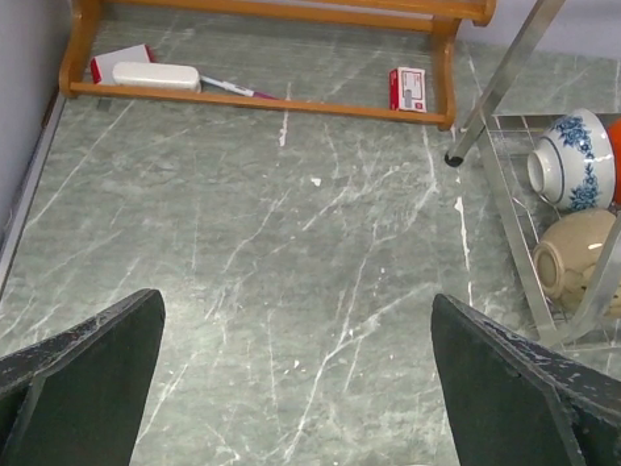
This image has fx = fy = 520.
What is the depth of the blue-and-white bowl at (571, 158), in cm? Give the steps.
True size ≈ 8.6 cm
Opposite edges: (528, 166), (612, 155)
Apparent size = sqrt((612 - 528)^2 + (166 - 155)^2) = 85 px
Depth = focal length * true size / apparent size = 520 * 8.6 / 85 = 52.6 cm
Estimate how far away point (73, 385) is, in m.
0.09
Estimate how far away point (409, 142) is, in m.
0.67
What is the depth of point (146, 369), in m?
0.14
